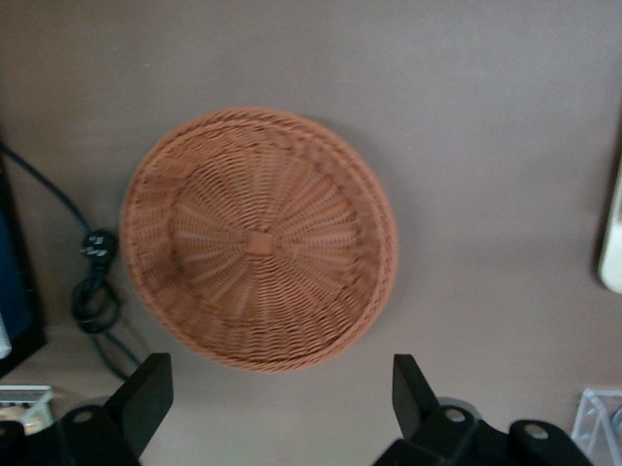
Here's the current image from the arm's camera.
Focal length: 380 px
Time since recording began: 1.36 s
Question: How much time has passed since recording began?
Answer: 1.36 s have passed since recording began.

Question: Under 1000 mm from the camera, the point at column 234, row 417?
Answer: Yep.

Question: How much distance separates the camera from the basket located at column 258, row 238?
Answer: 440 mm.

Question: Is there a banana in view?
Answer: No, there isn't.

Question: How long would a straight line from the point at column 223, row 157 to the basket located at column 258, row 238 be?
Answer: 99 mm.

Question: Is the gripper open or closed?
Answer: The gripper is open.

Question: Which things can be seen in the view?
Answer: Wicker basket, black cable, gripper fingers, clear plastic container, white-edged container, dark screen-like object, white object

